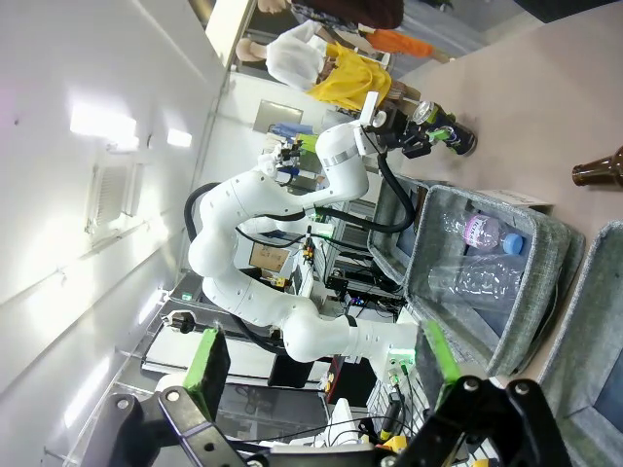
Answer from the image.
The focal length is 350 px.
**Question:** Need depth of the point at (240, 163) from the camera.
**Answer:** 5.45 m

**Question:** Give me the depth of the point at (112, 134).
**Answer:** 2.54 m

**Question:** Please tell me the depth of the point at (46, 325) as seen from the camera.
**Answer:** 2.00 m

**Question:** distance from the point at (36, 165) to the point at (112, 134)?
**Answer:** 0.95 m

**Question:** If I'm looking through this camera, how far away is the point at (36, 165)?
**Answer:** 1.69 m

